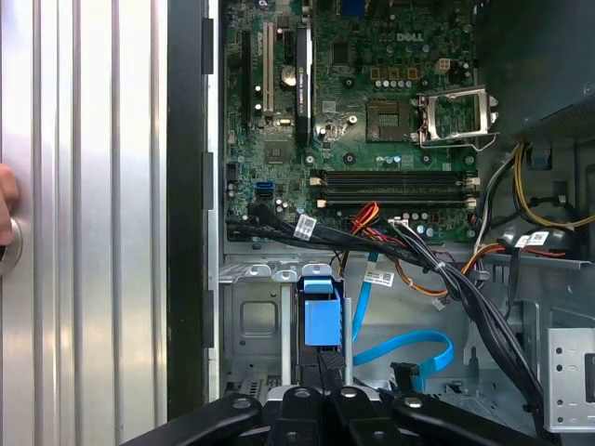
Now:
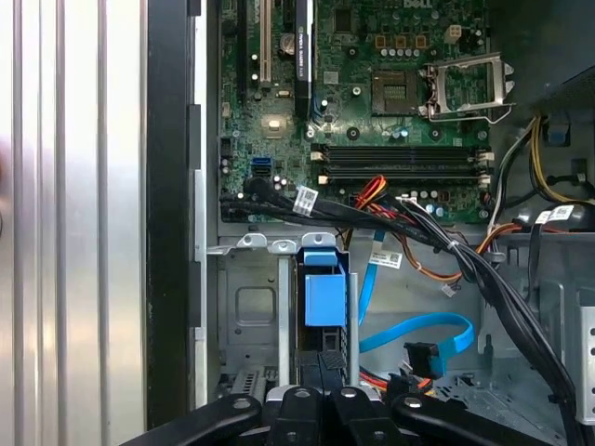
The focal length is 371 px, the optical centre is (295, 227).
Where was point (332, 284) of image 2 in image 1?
[328, 309]
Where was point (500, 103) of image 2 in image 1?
[485, 133]
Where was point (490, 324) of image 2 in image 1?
[474, 338]
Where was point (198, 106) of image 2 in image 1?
[211, 153]
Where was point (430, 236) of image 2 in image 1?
[420, 258]
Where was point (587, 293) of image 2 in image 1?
[558, 313]
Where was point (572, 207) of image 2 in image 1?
[547, 233]
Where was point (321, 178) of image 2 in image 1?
[319, 202]
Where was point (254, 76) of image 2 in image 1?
[257, 106]
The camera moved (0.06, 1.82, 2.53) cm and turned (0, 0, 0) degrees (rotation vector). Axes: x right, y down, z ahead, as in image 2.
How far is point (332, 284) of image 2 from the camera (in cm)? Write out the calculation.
Match in image 1: (328, 309)
Lens distortion: small
With the camera's turn undone = (328, 309) rotated by (0, 0, 0) degrees = (328, 309)
Disparity in y = 309 - 284 = 25 px
Pixels from centre = 309 - 227 = 82 px
Depth = (focal length * move down - pixels from centre * move ahead) / disparity = (371 * 1.82 - 82 * 2.53) / 25 = (675.22 - 207.46) / 25 = 467.76 / 25 = 18.7 cm
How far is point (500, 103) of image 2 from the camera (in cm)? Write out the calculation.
Match in image 1: (485, 133)
Lens distortion: small
With the camera's turn undone = (485, 133) rotated by (0, 0, 0) degrees = (485, 133)
Disparity in y = 133 - 103 = 30 px
Pixels from centre = 133 - 227 = -94 px
Depth = (focal length * move down - pixels from centre * move ahead) / disparity = (371 * 1.82 - (-94) * 2.53) / 30 = (675.22 - (-237.82)) / 30 = 913.04 / 30 = 30.4 cm
